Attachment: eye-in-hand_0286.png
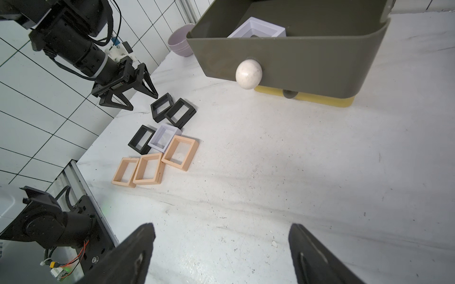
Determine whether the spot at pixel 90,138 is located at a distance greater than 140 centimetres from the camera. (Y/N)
N
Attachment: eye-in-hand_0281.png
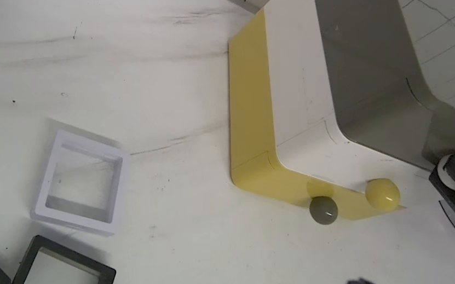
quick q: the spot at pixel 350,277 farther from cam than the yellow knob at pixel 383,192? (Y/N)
Y
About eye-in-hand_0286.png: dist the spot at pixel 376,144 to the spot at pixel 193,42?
31.0 centimetres
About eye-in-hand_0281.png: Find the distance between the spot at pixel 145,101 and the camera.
38.1 centimetres
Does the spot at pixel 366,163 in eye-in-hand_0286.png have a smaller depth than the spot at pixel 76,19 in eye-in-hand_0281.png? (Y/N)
Y
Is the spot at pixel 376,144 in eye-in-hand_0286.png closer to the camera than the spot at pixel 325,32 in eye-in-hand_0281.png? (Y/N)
Y
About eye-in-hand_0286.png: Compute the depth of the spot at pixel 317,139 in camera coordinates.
28.8 centimetres
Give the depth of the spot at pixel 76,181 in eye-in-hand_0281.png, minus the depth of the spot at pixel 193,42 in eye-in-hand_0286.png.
10.8 centimetres
